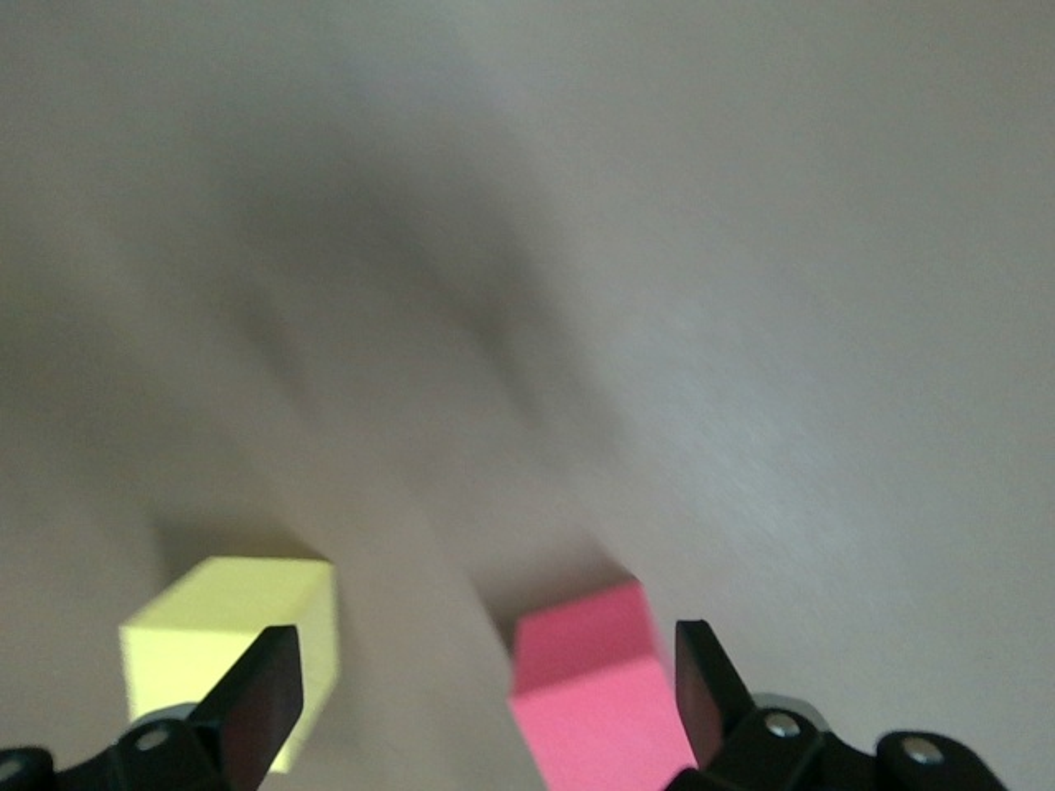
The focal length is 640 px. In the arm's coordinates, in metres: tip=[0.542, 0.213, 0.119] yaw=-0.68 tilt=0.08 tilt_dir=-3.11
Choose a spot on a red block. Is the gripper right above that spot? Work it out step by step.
Red block: pixel (590, 699)
Going straight down, the gripper lands at: (521, 485)
Offset right in the image ≈ 0.029 m
Offset up in the image ≈ -0.063 m
Image right, in the arm's axes = (cos(yaw), sin(yaw)) = (cos(-0.68), sin(-0.68)) = (0.778, -0.629)
Image up, in the arm's axes = (-sin(yaw), cos(yaw)) = (0.629, 0.778)
Move = offset right * image right + offset up * image up = 0.029 * (0.778, -0.629) + (-0.063) * (0.629, 0.778) = (-0.017, -0.067) m
New position = tip + move = (0.542, 0.213) + (-0.017, -0.067) = (0.525, 0.146) m
Distance to move = sqrt((-0.017)^2 + (-0.067)^2) = 0.069 m
Lined up (within 0.02 m)? 0.069 >= 0.02, so no
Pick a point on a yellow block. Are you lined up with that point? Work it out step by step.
Yellow block: pixel (192, 633)
Going straight down, the gripper lands at: (521, 485)
Offset right in the image ≈ -0.121 m
Offset up in the image ≈ -0.040 m
Image right, in the arm's axes = (cos(yaw), sin(yaw)) = (cos(-0.68), sin(-0.68)) = (0.778, -0.629)
Image up, in the arm's axes = (-sin(yaw), cos(yaw)) = (0.629, 0.778)
Move = offset right * image right + offset up * image up = -0.121 * (0.778, -0.629) + (-0.040) * (0.629, 0.778) = (-0.119, 0.045) m
New position = tip + move = (0.542, 0.213) + (-0.119, 0.045) = (0.423, 0.258) m
Distance to move = sqrt((-0.119)^2 + 0.045^2) = 0.127 m
Lined up (within 0.02 m)? 0.127 >= 0.02, so no
